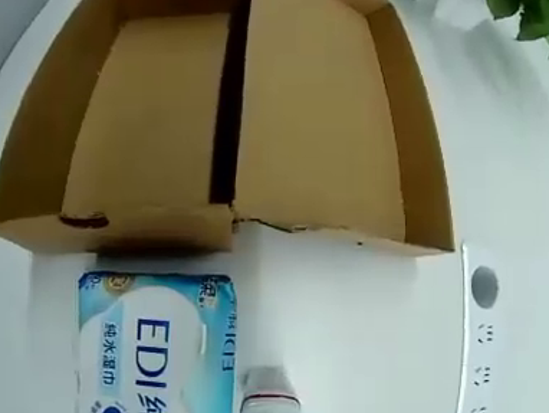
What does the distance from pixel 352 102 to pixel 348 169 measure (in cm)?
6.5

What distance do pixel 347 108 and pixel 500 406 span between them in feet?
1.094

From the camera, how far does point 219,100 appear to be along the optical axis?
258 millimetres

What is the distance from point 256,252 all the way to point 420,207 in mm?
135

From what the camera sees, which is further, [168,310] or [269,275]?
[269,275]

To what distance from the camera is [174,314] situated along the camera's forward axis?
143mm

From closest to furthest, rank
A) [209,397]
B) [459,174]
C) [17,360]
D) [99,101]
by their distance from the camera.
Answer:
[209,397] → [17,360] → [99,101] → [459,174]

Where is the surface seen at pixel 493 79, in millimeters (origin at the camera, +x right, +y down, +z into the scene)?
(328, -225, 354)

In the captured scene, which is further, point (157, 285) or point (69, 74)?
point (69, 74)

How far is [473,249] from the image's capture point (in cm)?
24.8

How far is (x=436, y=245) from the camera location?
20.8 centimetres

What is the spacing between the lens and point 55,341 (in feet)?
0.583

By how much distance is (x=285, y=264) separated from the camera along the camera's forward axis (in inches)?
8.66

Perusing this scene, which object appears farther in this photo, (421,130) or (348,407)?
(421,130)

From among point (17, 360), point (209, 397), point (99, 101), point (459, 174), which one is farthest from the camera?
point (459, 174)

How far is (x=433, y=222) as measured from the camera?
21.4 centimetres

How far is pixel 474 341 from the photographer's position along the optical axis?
218 millimetres

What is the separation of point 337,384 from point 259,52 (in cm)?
23.6

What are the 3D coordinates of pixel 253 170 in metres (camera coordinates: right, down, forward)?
(-0.010, -0.017, 0.145)

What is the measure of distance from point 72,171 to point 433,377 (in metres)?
0.361

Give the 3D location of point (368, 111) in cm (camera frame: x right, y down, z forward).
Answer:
(8.1, -8.8, 25.3)

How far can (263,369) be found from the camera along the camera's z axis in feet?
0.631

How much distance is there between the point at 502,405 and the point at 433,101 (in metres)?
0.342
